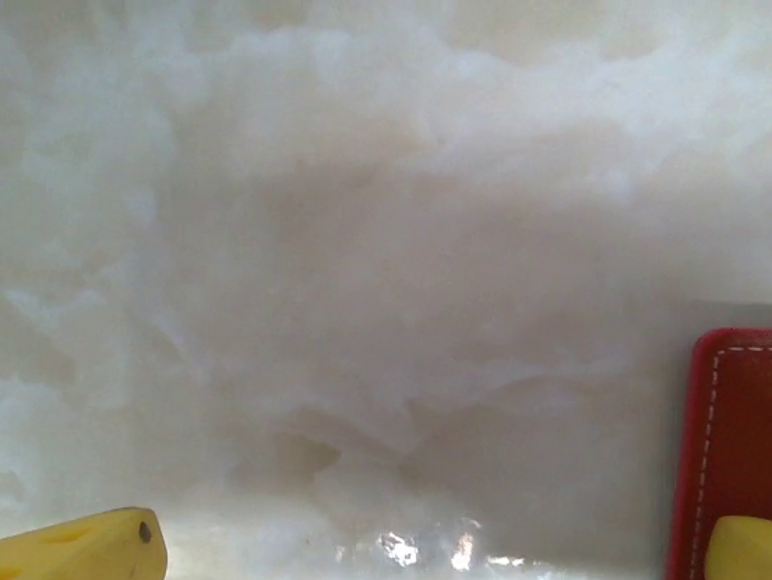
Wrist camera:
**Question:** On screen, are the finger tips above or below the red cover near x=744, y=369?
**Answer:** Below.

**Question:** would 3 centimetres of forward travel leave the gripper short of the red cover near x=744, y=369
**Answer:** No.

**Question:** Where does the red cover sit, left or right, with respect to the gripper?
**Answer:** Right.

